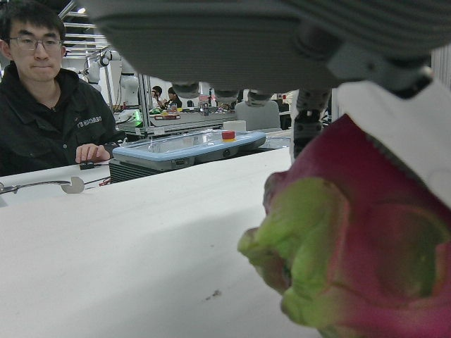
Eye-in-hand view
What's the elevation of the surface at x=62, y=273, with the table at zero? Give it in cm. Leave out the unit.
0.0
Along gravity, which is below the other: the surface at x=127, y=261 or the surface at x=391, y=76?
surface at x=127, y=261
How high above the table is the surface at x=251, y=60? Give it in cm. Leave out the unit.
12.8
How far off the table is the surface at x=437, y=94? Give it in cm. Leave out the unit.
11.7
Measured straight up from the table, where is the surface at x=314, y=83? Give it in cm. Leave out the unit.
12.1
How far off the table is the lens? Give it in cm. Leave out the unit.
12.1
